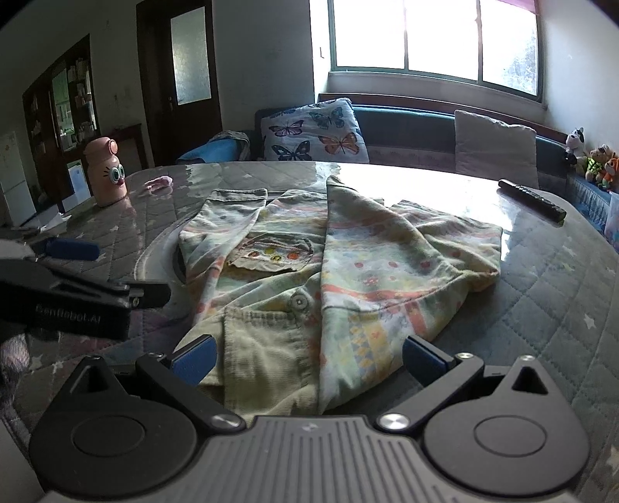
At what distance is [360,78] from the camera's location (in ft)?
6.88

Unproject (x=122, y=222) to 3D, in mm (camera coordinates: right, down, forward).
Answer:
(-335, -82, 433)

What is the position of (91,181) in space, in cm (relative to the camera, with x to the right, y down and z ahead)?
(-49.4, -19.8, 49.4)

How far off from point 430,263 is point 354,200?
0.14 metres

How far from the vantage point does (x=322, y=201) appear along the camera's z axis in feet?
1.45

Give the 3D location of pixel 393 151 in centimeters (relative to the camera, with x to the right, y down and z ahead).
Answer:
(54.8, -76.1, 170.9)

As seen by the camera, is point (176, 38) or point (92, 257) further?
point (176, 38)

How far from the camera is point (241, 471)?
0.04m

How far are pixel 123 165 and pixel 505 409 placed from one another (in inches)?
129.99

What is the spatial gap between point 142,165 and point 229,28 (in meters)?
1.59

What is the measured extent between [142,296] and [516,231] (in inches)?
18.14

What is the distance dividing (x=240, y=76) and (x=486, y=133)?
1.78m

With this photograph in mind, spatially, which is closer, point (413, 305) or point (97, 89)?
point (413, 305)

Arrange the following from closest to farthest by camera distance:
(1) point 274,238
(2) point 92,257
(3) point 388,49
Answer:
(2) point 92,257
(1) point 274,238
(3) point 388,49

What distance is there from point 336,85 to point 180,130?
60.51 inches

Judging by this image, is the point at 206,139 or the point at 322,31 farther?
the point at 206,139

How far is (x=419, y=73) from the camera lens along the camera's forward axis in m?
2.02

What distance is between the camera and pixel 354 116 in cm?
162.8

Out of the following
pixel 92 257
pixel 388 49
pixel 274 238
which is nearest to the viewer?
pixel 92 257

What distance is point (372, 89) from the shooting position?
211.9 cm

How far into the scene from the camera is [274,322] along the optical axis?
0.22 metres

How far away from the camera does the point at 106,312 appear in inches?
4.39

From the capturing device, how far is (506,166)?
1389 mm
